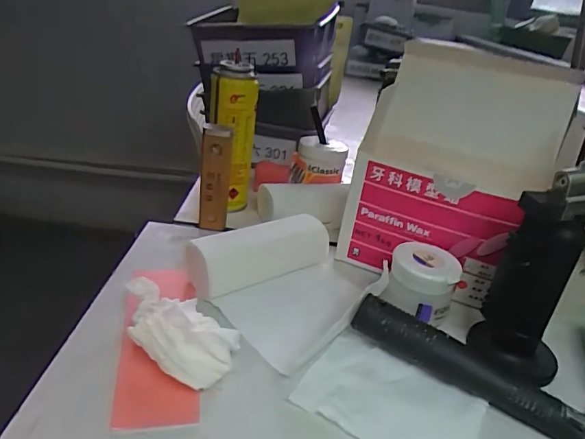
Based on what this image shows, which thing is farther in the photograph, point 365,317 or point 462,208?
point 462,208

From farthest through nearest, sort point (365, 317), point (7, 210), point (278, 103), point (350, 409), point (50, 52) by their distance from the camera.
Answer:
point (7, 210)
point (50, 52)
point (278, 103)
point (365, 317)
point (350, 409)

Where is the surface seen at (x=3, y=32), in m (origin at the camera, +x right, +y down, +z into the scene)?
(-0.599, -0.388, 0.940)

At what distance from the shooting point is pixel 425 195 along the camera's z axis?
13.56 inches

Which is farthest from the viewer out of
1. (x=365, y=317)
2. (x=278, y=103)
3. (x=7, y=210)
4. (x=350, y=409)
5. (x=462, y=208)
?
(x=7, y=210)

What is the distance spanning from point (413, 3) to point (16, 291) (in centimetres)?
150.3

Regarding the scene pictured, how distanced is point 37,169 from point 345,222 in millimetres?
1290

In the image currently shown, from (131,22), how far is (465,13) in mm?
763

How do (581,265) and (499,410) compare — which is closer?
(499,410)

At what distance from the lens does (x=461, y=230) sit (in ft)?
1.134

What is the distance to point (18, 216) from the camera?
1444mm

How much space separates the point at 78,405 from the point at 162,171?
1187 millimetres

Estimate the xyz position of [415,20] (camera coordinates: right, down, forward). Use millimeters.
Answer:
(268, -433, 985)

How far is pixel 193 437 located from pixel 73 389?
75 millimetres

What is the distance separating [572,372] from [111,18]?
2.300 feet

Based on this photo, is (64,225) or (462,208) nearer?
(462,208)

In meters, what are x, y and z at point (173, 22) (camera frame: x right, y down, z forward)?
(-0.121, -0.201, 0.462)

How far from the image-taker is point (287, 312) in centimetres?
33.8

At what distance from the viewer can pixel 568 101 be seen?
0.357 metres

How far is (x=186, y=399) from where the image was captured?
0.260 metres

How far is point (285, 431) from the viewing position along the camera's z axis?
25.3 cm

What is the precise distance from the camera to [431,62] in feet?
1.254

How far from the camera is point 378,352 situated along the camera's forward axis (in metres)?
0.310
